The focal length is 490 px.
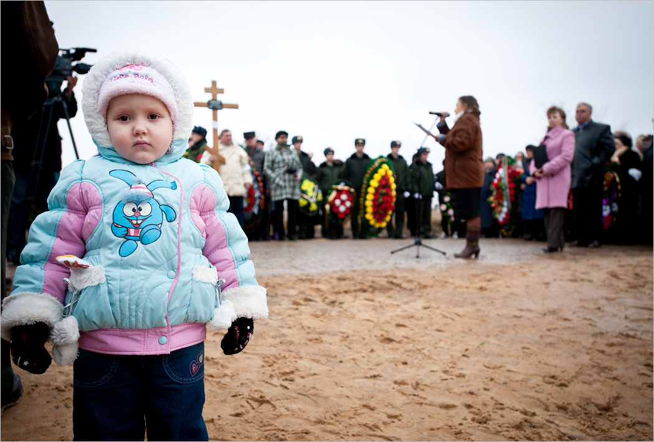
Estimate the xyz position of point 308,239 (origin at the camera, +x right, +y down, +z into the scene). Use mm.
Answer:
(-412, 412, 10695)

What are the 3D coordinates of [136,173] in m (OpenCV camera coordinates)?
(-0.59, -0.15, 1.54)

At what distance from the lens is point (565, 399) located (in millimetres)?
2580

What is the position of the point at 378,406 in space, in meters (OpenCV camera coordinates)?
(0.26, 0.92, 2.45)

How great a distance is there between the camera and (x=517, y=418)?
2.38 metres

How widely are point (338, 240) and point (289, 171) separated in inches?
74.4

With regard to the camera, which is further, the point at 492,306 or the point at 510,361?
the point at 492,306

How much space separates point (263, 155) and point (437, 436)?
8578 millimetres

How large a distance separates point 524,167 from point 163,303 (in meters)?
11.3

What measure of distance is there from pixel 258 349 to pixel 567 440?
70.8 inches

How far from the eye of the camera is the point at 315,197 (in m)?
10.5

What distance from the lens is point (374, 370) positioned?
2900 millimetres

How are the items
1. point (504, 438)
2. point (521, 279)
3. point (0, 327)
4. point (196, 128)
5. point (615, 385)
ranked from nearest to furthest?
point (0, 327)
point (504, 438)
point (615, 385)
point (521, 279)
point (196, 128)

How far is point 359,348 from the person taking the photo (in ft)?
10.7

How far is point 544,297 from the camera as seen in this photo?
4605 mm

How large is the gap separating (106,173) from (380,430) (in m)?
1.60

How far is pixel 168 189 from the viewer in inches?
60.1

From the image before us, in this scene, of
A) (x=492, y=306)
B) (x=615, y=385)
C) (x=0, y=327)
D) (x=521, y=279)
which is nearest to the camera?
(x=0, y=327)

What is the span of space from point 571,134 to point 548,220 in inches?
52.6

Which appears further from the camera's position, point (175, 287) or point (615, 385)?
point (615, 385)

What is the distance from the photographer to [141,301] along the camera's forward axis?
1426 millimetres

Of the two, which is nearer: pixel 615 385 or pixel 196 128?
pixel 615 385

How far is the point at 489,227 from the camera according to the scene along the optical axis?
38.4ft
